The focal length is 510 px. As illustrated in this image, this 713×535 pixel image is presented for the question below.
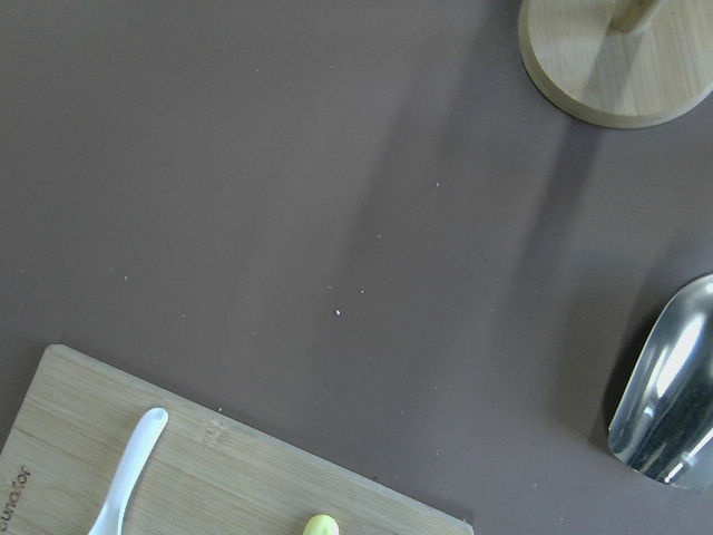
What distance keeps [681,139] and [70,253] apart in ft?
1.52

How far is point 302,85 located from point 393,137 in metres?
0.08

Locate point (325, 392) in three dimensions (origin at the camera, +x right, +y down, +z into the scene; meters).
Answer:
(-0.023, 0.091, 0.369)

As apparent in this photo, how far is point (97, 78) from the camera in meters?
0.42

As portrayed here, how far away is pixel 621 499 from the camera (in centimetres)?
33.9

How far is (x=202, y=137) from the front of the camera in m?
0.40

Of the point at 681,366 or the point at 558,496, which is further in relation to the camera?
the point at 558,496

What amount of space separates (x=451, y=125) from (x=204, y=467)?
0.30 metres

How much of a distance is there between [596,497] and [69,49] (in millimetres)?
526

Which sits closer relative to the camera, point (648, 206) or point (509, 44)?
point (648, 206)

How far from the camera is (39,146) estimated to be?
0.42 meters

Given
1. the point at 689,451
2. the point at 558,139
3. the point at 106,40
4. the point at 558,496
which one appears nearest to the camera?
the point at 689,451

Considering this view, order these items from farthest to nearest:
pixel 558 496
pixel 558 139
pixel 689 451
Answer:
pixel 558 139
pixel 558 496
pixel 689 451

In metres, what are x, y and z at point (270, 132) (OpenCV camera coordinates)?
(-0.068, -0.103, 0.398)

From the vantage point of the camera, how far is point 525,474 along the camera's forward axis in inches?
13.68

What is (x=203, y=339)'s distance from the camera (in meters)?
0.38

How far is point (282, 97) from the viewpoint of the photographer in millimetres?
401

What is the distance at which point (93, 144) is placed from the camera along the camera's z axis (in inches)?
16.29

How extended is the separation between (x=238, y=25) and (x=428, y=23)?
150 millimetres

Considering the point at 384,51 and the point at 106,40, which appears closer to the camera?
the point at 384,51

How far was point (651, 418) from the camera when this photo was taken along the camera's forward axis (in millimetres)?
326

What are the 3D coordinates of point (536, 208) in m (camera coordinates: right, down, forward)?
(0.128, -0.041, 0.369)

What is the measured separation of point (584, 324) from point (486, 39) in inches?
8.76
